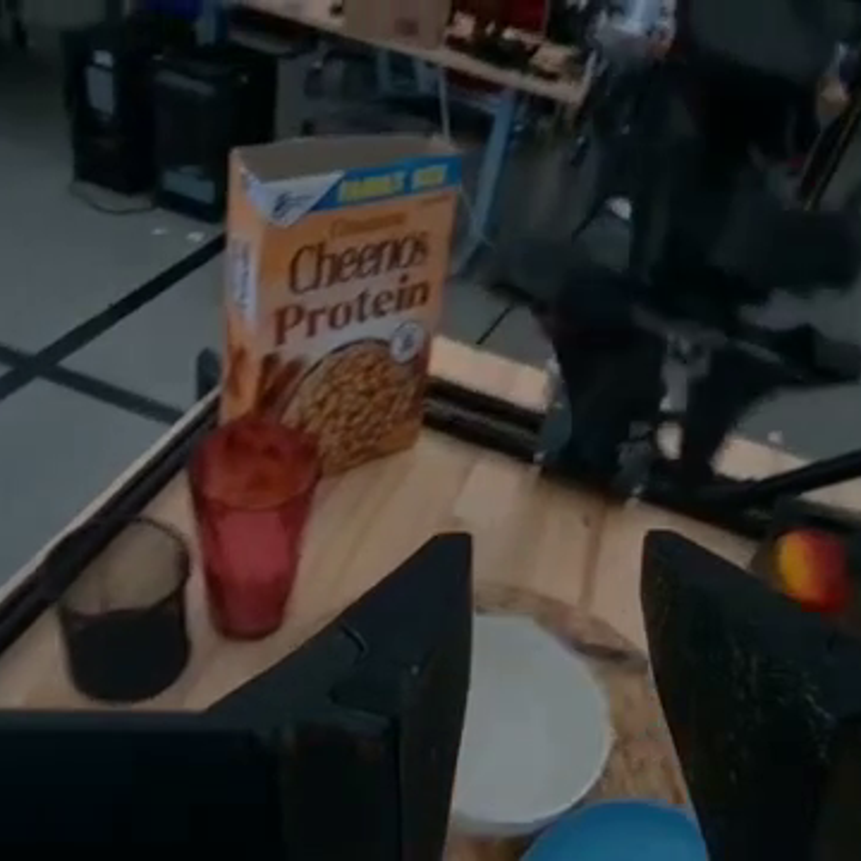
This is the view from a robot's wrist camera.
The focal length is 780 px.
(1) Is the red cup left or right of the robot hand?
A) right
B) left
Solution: B) left
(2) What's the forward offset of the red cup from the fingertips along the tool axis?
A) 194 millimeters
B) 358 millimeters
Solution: B) 358 millimeters
